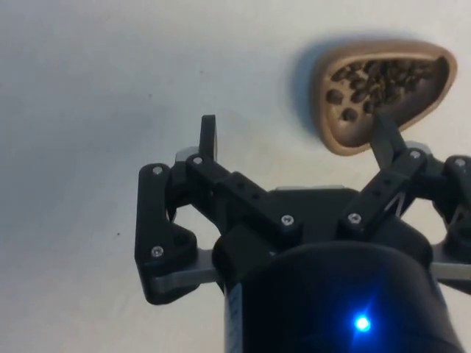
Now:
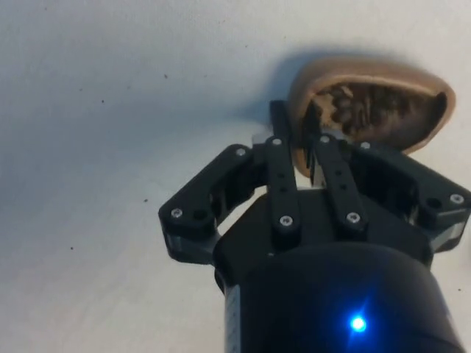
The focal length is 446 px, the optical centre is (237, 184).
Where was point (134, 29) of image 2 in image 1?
[180, 28]
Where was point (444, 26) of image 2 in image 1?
[442, 16]
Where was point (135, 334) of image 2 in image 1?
[175, 322]
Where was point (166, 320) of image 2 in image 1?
[204, 306]
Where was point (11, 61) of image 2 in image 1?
[81, 58]
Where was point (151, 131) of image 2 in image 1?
[193, 118]
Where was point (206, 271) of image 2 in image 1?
hidden
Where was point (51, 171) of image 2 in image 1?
[109, 156]
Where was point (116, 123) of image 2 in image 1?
[164, 111]
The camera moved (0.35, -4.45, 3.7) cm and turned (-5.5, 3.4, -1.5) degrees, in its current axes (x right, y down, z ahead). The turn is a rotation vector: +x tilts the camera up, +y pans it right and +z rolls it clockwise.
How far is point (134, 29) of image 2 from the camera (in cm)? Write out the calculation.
Same point in image 1: (180, 28)
Lens distortion: small
With the camera's turn undone = (180, 28) rotated by (5.5, -3.4, 1.5) degrees = (155, -26)
Disparity in y = -26 - 29 = -55 px
Pixels from centre = -26 - 184 = -210 px
Depth = (focal length * move down - pixels from centre * move ahead) / disparity = (446 * (-4.45) - (-210) * 3.7) / (-55) = (-1984.7 - (-777)) / (-55) = -1207.7 / (-55) = 22.0 cm
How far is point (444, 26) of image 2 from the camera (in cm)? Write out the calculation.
Same point in image 1: (442, 16)
Lens distortion: small
With the camera's turn undone = (442, 16) rotated by (5.5, -3.4, 1.5) degrees = (423, -24)
Disparity in y = -24 - 26 = -50 px
Pixels from centre = -24 - 184 = -208 px
Depth = (focal length * move down - pixels from centre * move ahead) / disparity = (446 * (-4.45) - (-208) * 3.7) / (-50) = (-1984.7 - (-769.6)) / (-50) = -1215.1 / (-50) = 24.3 cm
